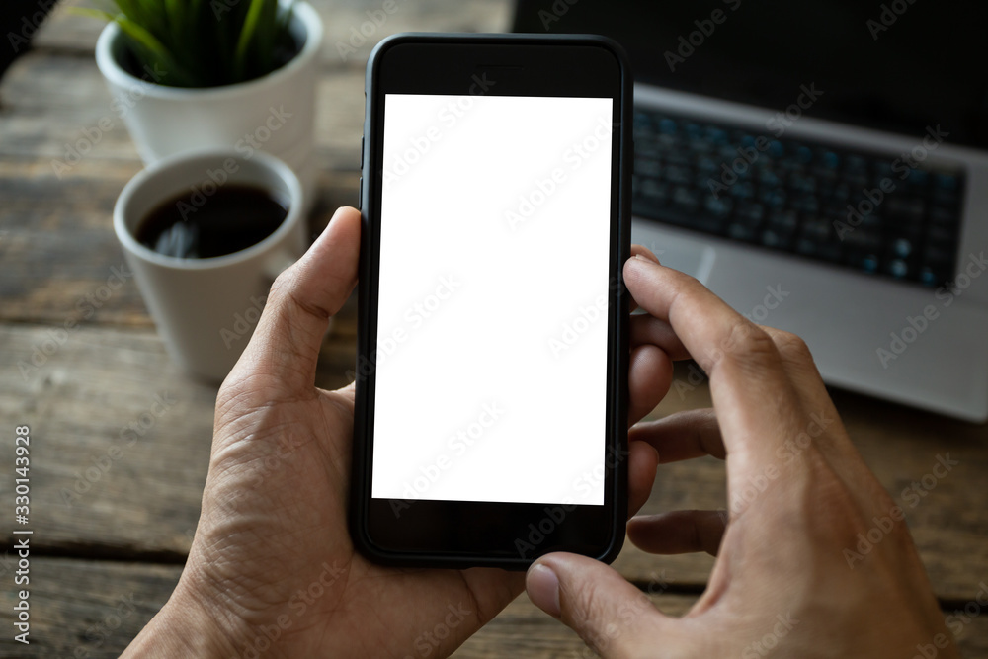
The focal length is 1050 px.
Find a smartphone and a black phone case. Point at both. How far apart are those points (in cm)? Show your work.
Smartphone: pixel (492, 302), depth ≈ 34.5 cm
Black phone case: pixel (364, 309), depth ≈ 34.3 cm
Offset in the image plane ≈ 4.2 cm
Depth offset = 34.5 - 34.3 = 0.2 cm
Straight-line distance = sqrt(offset in the image plane^2 + depth offset^2) = sqrt(4.2^2 + 0.2^2) = 4.2 cm
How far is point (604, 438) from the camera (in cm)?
33.9
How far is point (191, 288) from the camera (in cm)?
37.4
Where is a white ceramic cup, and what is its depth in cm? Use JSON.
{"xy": [214, 283], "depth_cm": 37.4}
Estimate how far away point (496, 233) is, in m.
0.347
